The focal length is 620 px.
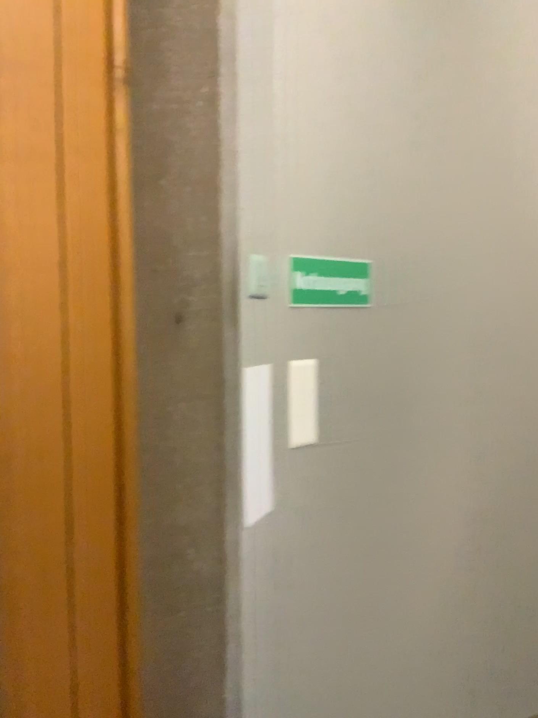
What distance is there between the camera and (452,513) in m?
1.87

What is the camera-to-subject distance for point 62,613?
101 cm

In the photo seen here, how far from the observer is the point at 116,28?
3.46 feet

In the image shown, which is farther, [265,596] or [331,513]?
[331,513]

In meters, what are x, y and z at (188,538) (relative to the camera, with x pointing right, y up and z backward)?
(-0.15, -0.33, -1.13)

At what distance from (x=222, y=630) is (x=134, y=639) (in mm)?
163

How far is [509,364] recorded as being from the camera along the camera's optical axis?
184 cm

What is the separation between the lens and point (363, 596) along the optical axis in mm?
1693

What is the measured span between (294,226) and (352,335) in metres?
0.34

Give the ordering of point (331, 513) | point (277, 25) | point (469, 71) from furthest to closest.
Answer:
point (469, 71) → point (331, 513) → point (277, 25)

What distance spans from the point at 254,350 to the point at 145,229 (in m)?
0.36

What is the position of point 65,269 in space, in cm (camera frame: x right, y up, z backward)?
(-33, 14, -99)

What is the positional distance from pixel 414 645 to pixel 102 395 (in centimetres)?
131

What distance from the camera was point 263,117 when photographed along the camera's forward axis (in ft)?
4.18

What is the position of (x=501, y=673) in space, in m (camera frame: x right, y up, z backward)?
(0.74, -1.00, -1.98)

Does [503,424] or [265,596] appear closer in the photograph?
[265,596]

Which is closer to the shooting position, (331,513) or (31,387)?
(31,387)

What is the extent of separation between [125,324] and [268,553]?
0.63 metres

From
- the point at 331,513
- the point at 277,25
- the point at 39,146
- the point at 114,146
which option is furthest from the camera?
the point at 331,513

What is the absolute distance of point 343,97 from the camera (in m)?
1.51

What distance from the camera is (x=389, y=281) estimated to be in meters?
1.67

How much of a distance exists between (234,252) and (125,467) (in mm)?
434

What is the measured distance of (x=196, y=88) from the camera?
3.51 ft
